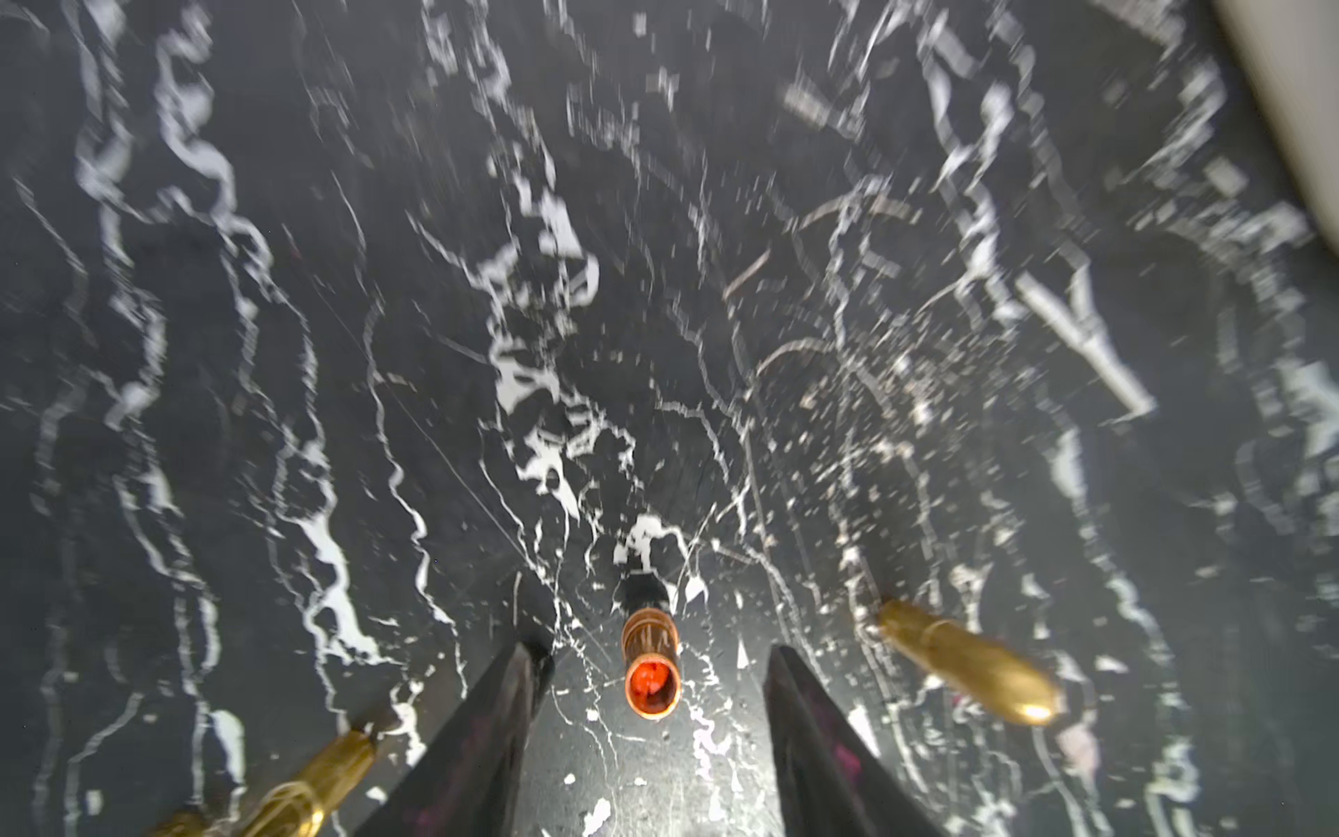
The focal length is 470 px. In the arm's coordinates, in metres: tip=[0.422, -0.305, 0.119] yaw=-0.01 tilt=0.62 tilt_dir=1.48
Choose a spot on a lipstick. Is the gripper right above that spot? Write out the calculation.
Lipstick: at (650, 669)
Spot straight below the gripper: (641, 576)
Gap right in the picture ≈ 0.001 m
Gap up in the picture ≈ -0.014 m
Picture right, in the arm's axes = (cos(yaw), sin(yaw)) = (cos(-0.01), sin(-0.01)) = (1.000, -0.010)
Picture up, in the arm's axes = (-sin(yaw), cos(yaw)) = (0.010, 1.000)
Move = gap right · picture right + gap up · picture up = 0.001 · (1.000, -0.010) + (-0.014) · (0.010, 1.000) = (0.001, -0.014) m
Target = tip + move = (0.422, -0.305) + (0.001, -0.014) = (0.423, -0.319) m
Length of the move = √(0.001² + (-0.014)²) = 0.014 m
Lined up (within 0.02 m)? 0.014 < 0.02, so yes
